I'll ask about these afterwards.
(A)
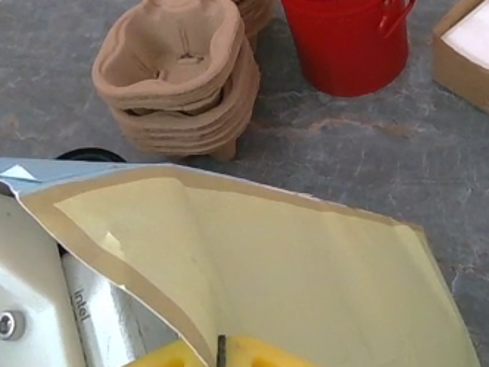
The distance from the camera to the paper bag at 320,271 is 15 centimeters.
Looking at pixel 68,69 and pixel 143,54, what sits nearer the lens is pixel 143,54.
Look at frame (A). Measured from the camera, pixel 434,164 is 43 centimeters away.
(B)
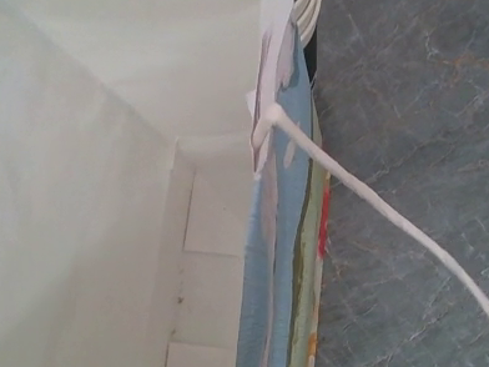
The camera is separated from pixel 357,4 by 41 centimeters.
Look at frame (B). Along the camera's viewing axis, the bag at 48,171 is 24 centimeters out.
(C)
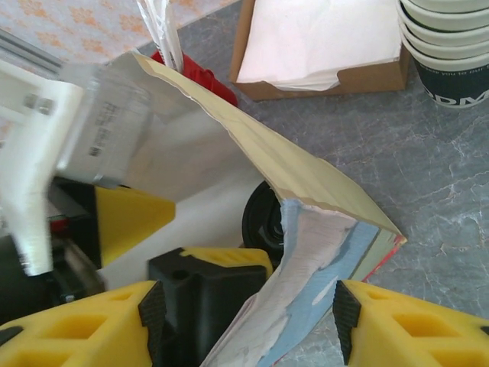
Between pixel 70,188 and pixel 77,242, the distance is 5 centimeters.
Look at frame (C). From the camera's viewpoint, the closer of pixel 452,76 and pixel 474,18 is pixel 474,18.
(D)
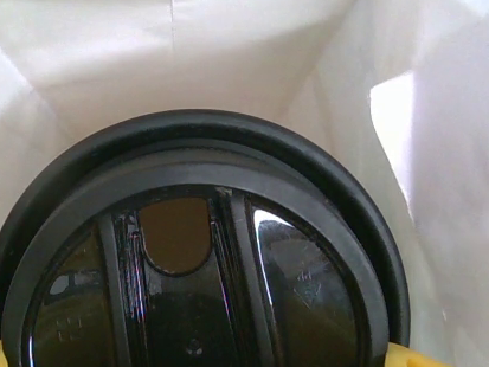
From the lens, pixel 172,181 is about 8 centimeters away.
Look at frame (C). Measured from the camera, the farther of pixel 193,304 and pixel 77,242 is pixel 77,242.
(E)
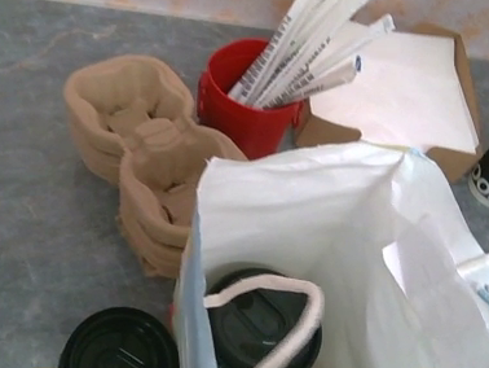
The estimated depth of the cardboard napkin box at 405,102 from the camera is 62 centimeters.
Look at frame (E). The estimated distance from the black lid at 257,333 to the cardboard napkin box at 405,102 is 39 centimeters.
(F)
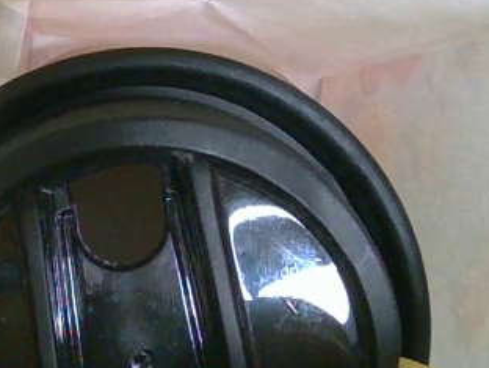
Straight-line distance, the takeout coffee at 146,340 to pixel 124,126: 3 centimeters.
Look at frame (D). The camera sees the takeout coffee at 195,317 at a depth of 8 centimeters.
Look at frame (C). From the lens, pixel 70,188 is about 17 centimeters away.
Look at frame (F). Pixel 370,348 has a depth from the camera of 9 centimeters.
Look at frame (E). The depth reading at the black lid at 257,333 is 34 centimeters.
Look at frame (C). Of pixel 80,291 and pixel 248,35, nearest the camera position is pixel 80,291.
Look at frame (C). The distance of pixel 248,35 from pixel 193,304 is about 39 centimeters.
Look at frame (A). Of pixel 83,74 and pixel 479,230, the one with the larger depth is pixel 83,74.
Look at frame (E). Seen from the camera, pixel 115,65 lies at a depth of 49 centimeters.
